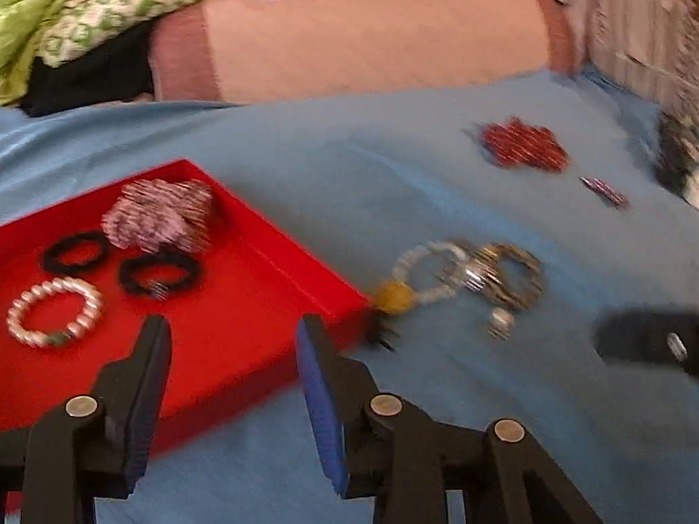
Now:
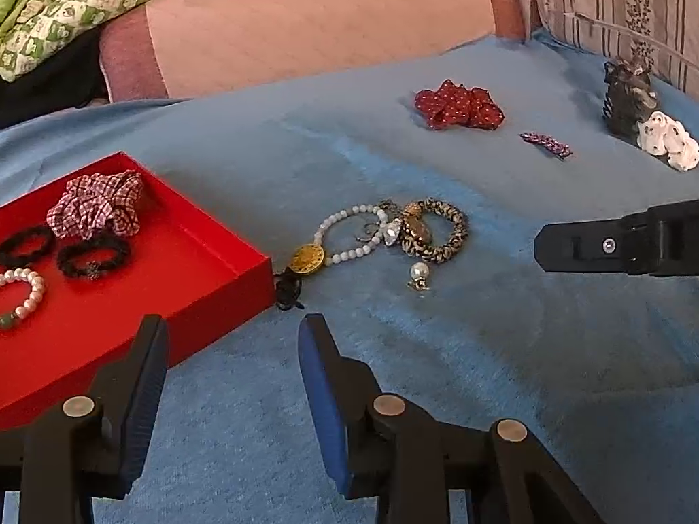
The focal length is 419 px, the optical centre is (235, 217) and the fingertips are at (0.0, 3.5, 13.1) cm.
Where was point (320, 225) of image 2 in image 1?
[399, 259]
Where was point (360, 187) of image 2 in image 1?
[436, 223]
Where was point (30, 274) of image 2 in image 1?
[85, 287]
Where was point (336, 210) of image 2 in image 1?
[414, 245]
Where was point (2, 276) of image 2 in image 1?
[50, 284]
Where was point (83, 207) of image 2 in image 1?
[145, 216]
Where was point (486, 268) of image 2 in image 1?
[559, 319]
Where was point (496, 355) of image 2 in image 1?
[570, 409]
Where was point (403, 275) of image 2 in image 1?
[484, 321]
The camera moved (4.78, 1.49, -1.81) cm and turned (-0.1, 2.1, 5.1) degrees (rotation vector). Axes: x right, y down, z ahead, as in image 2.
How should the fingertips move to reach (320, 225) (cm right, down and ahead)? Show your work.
Match in image 1: (399, 259)
Lens distortion: too large to triangulate
Depth by eye: about 30.4 cm
Right of the camera = (x - centre x) * depth / focal length = (320 - 235) * 30.4 / 419 = 6.2 cm
Down from the camera = (y - centre y) * depth / focal length = (225 - 217) * 30.4 / 419 = 0.6 cm
Offset = (right, down, depth) - fingertips = (6.2, 0.6, 30.4) - (0.0, 3.5, 13.1) = (6.2, -2.9, 17.3) cm
If I closed now, would that point be between the fingertips? no
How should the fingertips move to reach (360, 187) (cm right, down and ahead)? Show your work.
Match in image 1: (436, 223)
Lens distortion: too large to triangulate
Depth by eye: about 34.0 cm
Right of the camera: about 10.5 cm
Down from the camera: about -2.5 cm
Offset = (right, down, depth) - fingertips = (10.5, -2.5, 34.0) - (0.0, 3.5, 13.1) = (10.5, -6.0, 20.9) cm
If I closed now, would that point be between the fingertips? no
